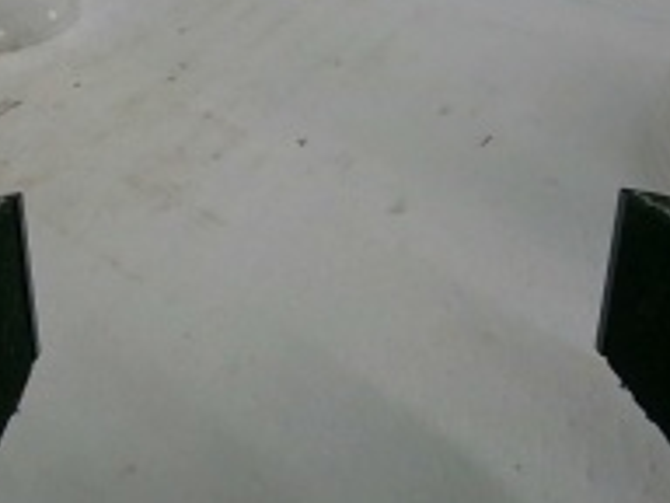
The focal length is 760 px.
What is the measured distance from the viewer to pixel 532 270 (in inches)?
6.34

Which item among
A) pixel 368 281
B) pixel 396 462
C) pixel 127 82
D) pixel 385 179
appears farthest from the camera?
pixel 127 82

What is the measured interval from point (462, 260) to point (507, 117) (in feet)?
0.165

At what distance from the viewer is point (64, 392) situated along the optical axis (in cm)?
13.9

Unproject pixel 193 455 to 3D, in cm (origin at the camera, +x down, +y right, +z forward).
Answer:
(3.5, -2.5, 13.2)

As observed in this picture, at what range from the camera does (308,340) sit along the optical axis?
5.83 inches

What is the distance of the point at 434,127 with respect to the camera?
19.1 centimetres

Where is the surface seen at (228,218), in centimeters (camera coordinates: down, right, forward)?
(-0.8, -2.4, 16.9)

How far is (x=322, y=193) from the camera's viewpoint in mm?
175

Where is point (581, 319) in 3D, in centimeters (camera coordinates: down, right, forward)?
(1.3, 4.6, 15.3)

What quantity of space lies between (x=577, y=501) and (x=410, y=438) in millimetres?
28

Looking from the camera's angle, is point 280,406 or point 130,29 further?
point 130,29

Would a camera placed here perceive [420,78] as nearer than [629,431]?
No

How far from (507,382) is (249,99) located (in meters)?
0.100

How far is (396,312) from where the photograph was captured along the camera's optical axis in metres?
0.153

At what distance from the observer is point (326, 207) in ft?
0.565

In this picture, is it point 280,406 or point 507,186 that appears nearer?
point 280,406

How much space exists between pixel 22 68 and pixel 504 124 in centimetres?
13.5

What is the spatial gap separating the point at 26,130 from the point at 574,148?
13.7 cm

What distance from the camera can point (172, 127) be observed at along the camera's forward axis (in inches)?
7.51

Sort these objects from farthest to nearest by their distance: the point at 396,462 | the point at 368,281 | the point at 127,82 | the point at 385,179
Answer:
the point at 127,82, the point at 385,179, the point at 368,281, the point at 396,462

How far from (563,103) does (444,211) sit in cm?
5.1

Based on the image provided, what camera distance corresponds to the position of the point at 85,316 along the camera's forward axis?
0.495 ft
